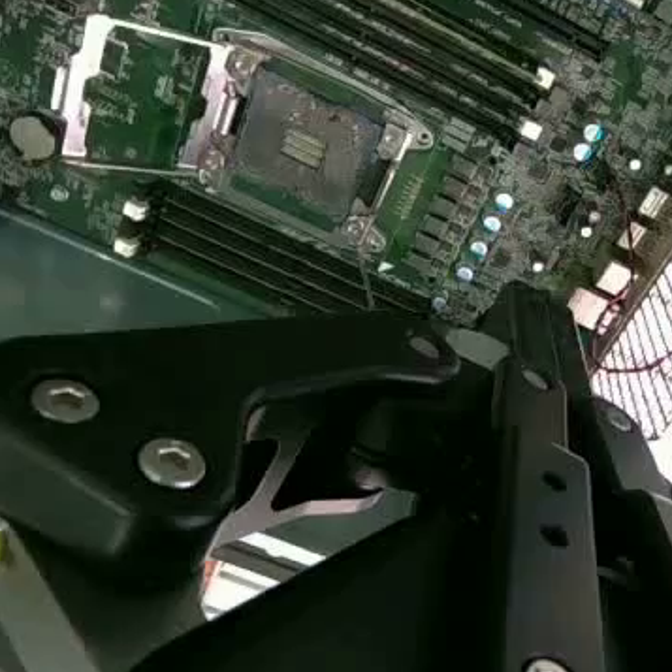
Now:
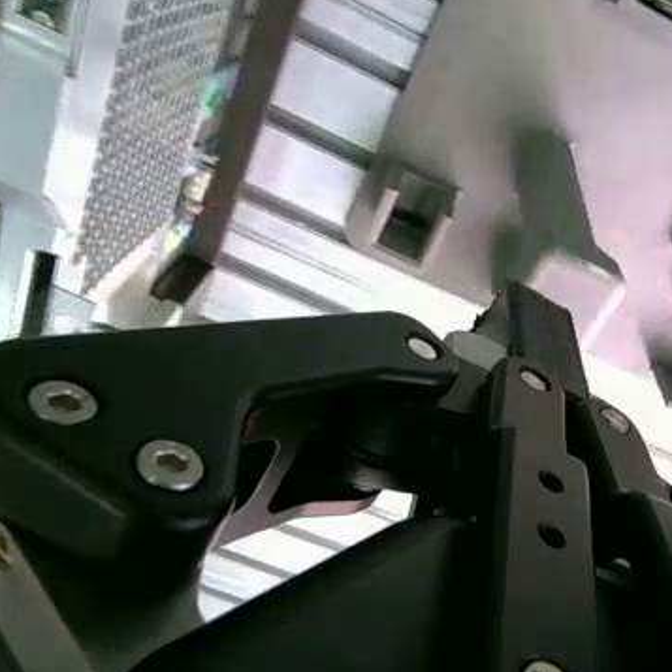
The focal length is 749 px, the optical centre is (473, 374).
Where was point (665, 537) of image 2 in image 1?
on the gripper
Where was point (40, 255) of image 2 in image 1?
hidden
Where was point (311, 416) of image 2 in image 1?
on the gripper
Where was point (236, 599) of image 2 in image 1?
hidden
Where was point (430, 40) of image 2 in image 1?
out of view
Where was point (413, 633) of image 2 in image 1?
on the gripper
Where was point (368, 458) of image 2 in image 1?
on the gripper
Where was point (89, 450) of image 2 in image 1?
on the gripper
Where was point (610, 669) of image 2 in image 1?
on the gripper
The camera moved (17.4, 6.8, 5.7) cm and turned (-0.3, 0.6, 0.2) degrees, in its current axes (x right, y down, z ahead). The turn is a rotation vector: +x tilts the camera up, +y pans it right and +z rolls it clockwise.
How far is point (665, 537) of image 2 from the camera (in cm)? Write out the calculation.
In image 1: it moves with the camera, so can't triangulate
Depth by eye ~ 9.6 cm
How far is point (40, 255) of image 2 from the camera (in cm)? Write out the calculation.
In image 1: hidden, so can't triangulate
Depth by eye ~ 20.6 cm
